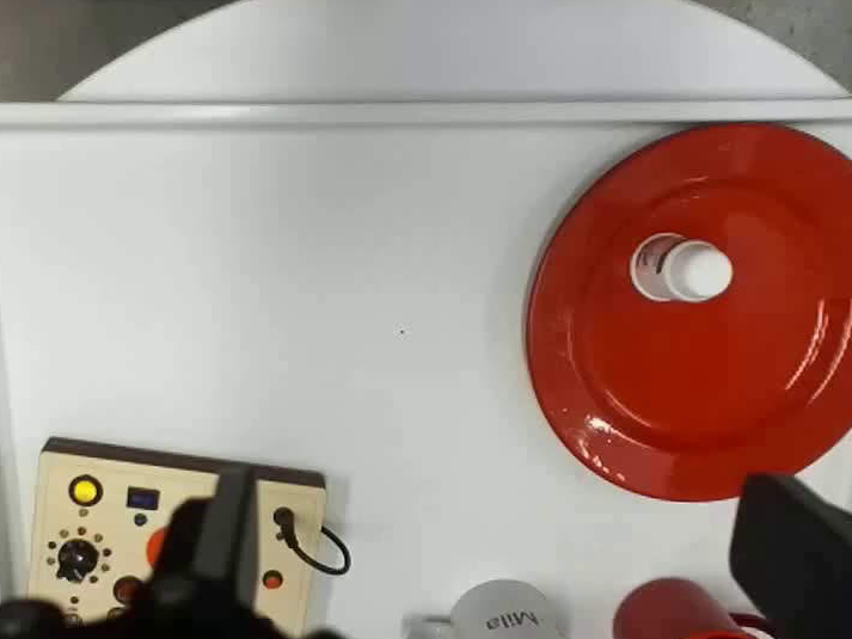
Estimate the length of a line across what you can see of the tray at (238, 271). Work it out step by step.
Actual span ≈ 36.3 cm
Opposite edges: (444, 103), (446, 609)
Span in the image = √((446 − 444)² + (609 − 103)²) = 506 px
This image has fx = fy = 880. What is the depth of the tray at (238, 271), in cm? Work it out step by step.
Distance from the camera = focal length × actual span ÷ span in the image = 880 × 36.3 ÷ 506 = 63.1 cm
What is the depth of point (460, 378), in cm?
61.6
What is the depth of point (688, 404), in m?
0.621
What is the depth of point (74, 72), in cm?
126.0
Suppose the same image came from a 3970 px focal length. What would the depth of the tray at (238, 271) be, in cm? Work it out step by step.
Distance from the camera = focal length × actual span ÷ span in the image = 3970 × 36.3 ÷ 506 = 284.8 cm
